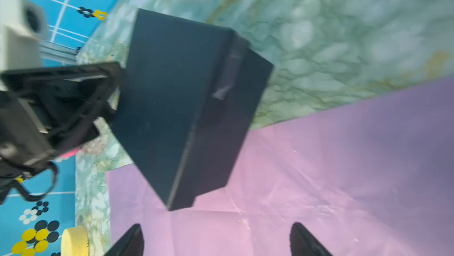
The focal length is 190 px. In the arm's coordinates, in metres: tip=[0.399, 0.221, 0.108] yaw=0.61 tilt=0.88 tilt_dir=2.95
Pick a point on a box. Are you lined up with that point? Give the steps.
Box: pixel (179, 100)
Going straight down, the gripper lands at: (280, 199)
Error right in the picture ≈ -0.046 m
Error up in the picture ≈ 0.075 m
Picture right, in the arm's axes = (cos(yaw), sin(yaw)) = (cos(0.61), sin(0.61)) = (0.820, 0.573)
Picture up, in the arm's axes = (-sin(yaw), cos(yaw)) = (-0.573, 0.820)
Move = error right × picture right + error up × picture up = -0.046 × (0.820, 0.573) + 0.075 × (-0.573, 0.820) = (-0.081, 0.035) m
Target = tip + move = (0.399, 0.221) + (-0.081, 0.035) = (0.318, 0.256) m
Length of the move = √((-0.081)² + 0.035²) = 0.088 m
Lined up (within 0.02 m)? 0.088 ≥ 0.02, so no
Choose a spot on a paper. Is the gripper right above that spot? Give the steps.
Paper: pixel (311, 195)
Going straight down, the gripper lands at: (280, 199)
Error right in the picture ≈ 0.025 m
Error up in the picture ≈ 0.007 m
Picture right, in the arm's axes = (cos(yaw), sin(yaw)) = (cos(0.61), sin(0.61)) = (0.820, 0.573)
Picture up, in the arm's axes = (-sin(yaw), cos(yaw)) = (-0.573, 0.820)
Move = error right × picture right + error up × picture up = 0.025 × (0.820, 0.573) + 0.007 × (-0.573, 0.820) = (0.016, 0.020) m
Target = tip + move = (0.399, 0.221) + (0.016, 0.020) = (0.415, 0.241) m
Length of the move = √(0.016² + 0.020²) = 0.026 m
Lined up (within 0.02 m)? 0.026 ≥ 0.02, so no
